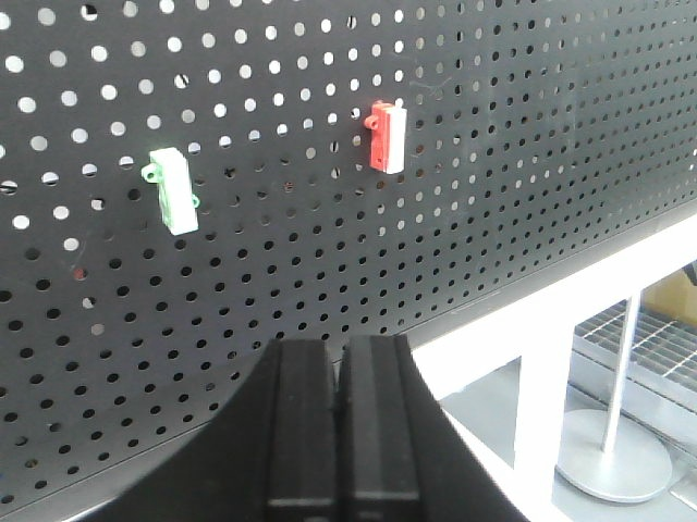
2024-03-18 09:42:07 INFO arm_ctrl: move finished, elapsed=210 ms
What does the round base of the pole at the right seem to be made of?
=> Painted metal, it seems
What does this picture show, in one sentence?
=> A robot gripper faces a dark perforated panel that has a green piece and a red piece mounted on it.
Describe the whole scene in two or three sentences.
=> A dark panel covered in rows of round holes stretches across the view, with a pale green block and a red block with a pale side attached to it. Black gripper fingers reach up from the bottom edge. At the right there is a white frame, a pole on a round base and what looks like a wire rack.
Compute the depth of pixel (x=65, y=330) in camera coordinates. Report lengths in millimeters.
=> 265
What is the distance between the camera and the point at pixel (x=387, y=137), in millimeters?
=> 308
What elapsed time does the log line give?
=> 210 ms
